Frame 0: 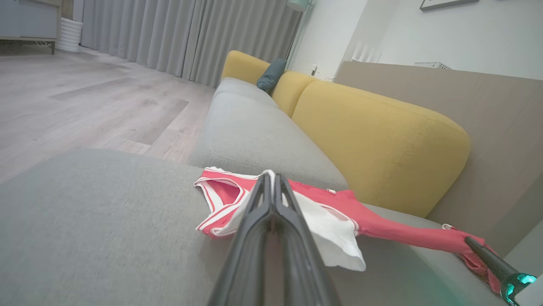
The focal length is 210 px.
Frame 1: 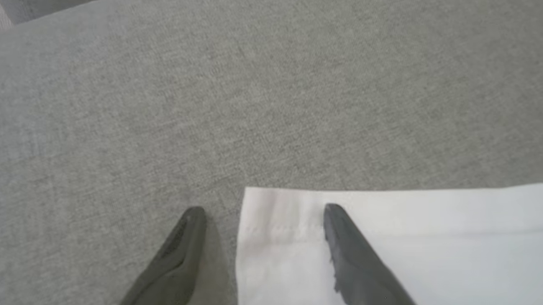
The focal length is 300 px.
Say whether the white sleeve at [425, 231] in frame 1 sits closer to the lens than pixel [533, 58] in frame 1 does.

Yes.

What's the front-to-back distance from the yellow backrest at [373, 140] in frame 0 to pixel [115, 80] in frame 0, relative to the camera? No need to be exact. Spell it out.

One hundred twenty-four centimetres.

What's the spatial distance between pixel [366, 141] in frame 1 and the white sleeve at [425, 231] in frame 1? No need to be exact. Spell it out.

Four centimetres.

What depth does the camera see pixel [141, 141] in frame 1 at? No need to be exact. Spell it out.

Eleven centimetres.

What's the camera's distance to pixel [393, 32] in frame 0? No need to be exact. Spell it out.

One hundred sixty-five centimetres.

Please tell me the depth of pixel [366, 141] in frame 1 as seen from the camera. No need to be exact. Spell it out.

Eleven centimetres.

